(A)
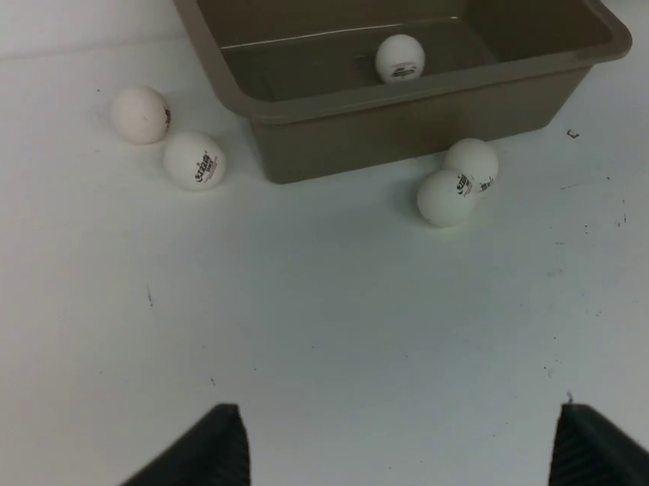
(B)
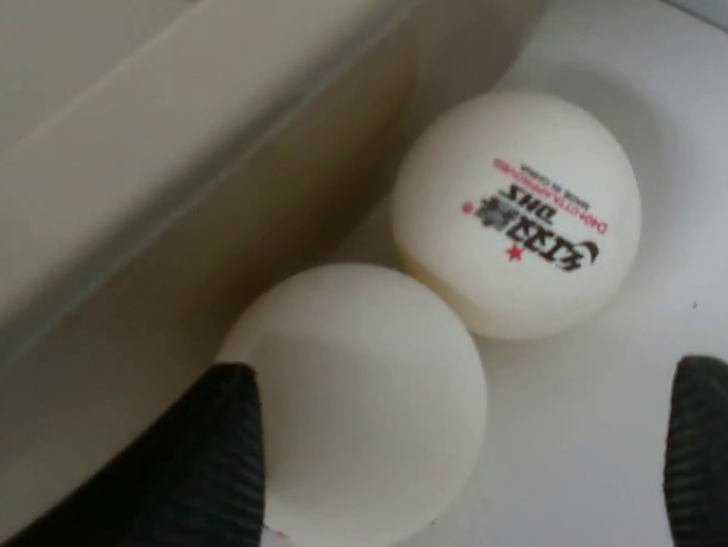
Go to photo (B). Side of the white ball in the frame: right.
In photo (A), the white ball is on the left.
